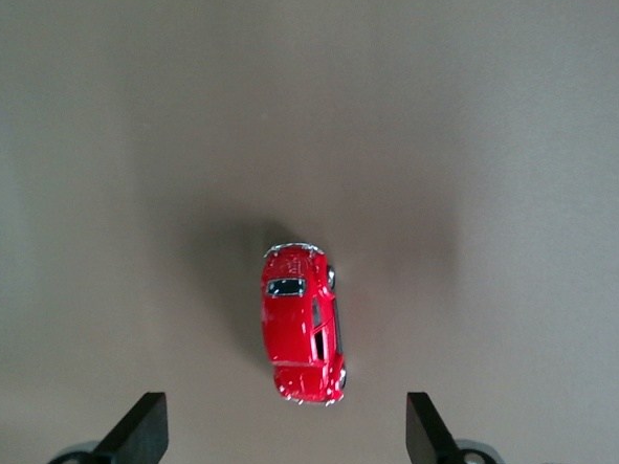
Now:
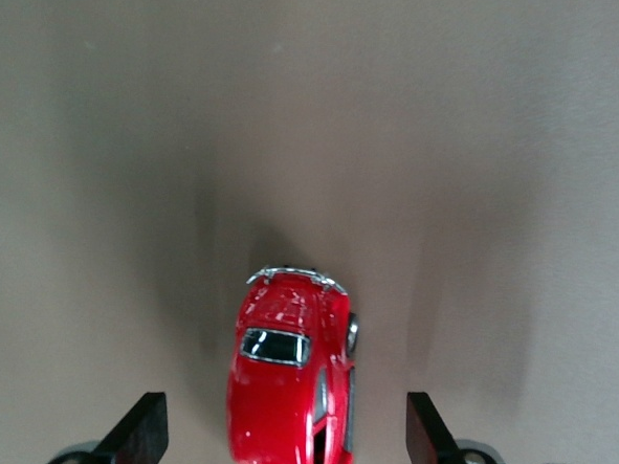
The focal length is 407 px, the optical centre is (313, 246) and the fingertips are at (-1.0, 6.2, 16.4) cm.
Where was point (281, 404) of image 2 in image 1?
[293, 318]
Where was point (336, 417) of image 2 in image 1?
[328, 326]
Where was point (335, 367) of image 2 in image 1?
[322, 296]
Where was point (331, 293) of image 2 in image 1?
[315, 254]
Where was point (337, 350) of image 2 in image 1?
[322, 286]
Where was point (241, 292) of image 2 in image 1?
[261, 263]
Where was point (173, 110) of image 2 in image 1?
[205, 160]
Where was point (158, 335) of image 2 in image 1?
[207, 303]
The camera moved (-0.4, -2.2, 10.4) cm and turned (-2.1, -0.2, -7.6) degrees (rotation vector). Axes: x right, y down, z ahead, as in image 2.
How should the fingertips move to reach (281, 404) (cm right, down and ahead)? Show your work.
Match in image 1: (293, 318)
Lens distortion: small
Without the rotation = (293, 318) rotated by (2.1, 0.2, 7.6) degrees = (286, 300)
Disparity in y = 300 - 404 = -104 px
Pixels from centre = 300 - 246 = 54 px
Depth = (focal length × move down - pixels from centre × move ahead) / disparity = (407 × (-2.2) - 54 × 10.4) / (-104) = (-895.4 - 561.6) / (-104) = -1457 / (-104) = 14.0 cm
Right of the camera = (x - centre x) × depth / focal length = (281 - 313) × 14.0 / 407 = -1.1 cm
Down from the camera = (y - centre y) × depth / focal length = (404 - 246) × 14.0 / 407 = 5.4 cm
Offset = (right, down, depth) - fingertips = (-1.1, 5.4, 14.0) - (-1.0, 6.2, 16.4) = (-0.1, -0.8, -2.4) cm
Between the fingers? yes
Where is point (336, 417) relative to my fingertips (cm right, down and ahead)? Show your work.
Match in image 1: (328, 326)
Lens distortion: small
Without the rotation = (328, 326) rotated by (2.1, 0.2, 7.6) degrees = (320, 312)
Disparity in y = 312 - 417 = -105 px
Pixels from centre = 312 - 246 = 66 px
Depth = (focal length × move down - pixels from centre × move ahead) / disparity = (407 × (-2.2) - 66 × 10.4) / (-105) = (-895.4 - 686.4) / (-105) = -1581.8 / (-105) = 15.1 cm
Right of the camera = (x - centre x) × depth / focal length = (336 - 313) × 15.1 / 407 = 0.9 cm
Down from the camera = (y - centre y) × depth / focal length = (417 - 246) × 15.1 / 407 = 6.3 cm
Offset = (right, down, depth) - fingertips = (0.9, 6.3, 15.1) - (-1.0, 6.2, 16.4) = (1.9, 0.1, -1.3) cm
Between the fingers? yes
